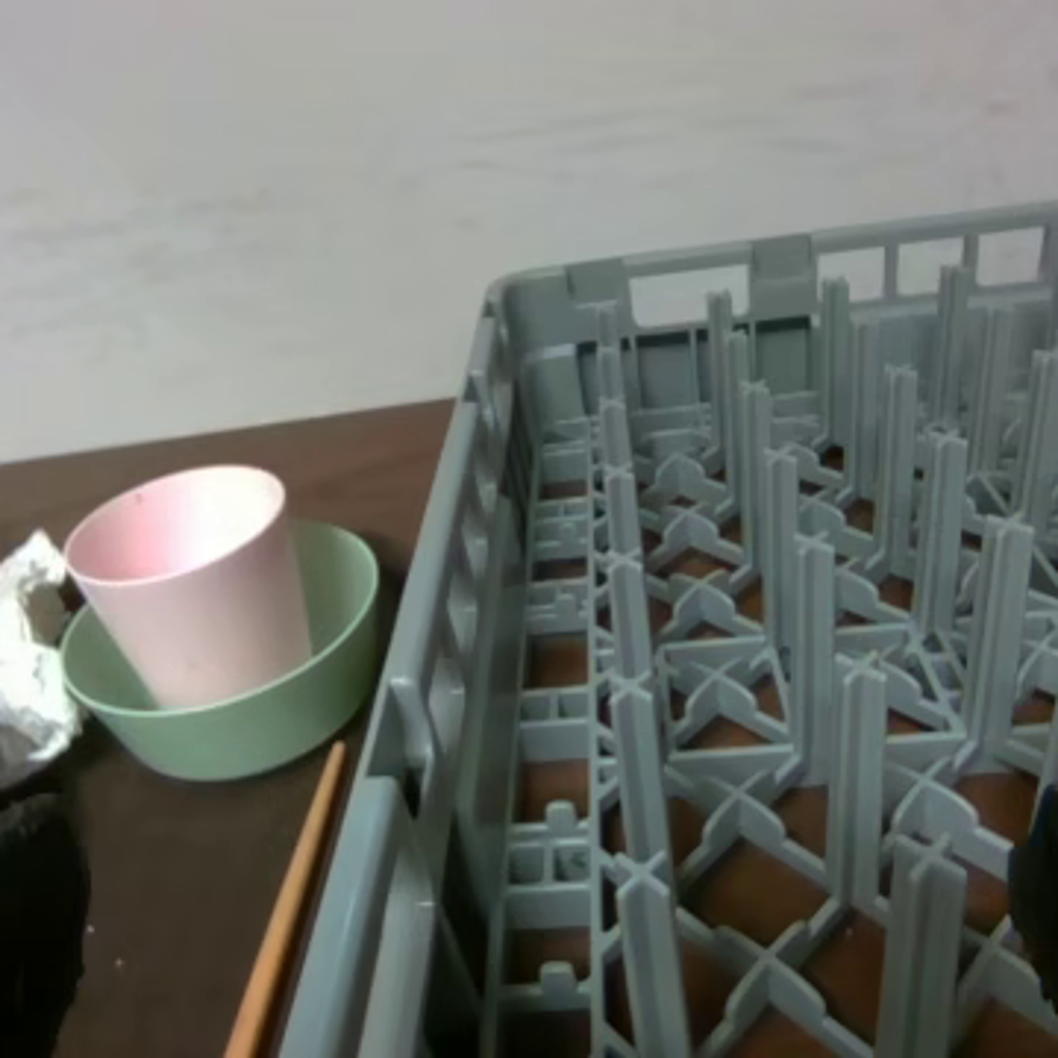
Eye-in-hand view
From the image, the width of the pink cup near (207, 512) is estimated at 6.4 cm.
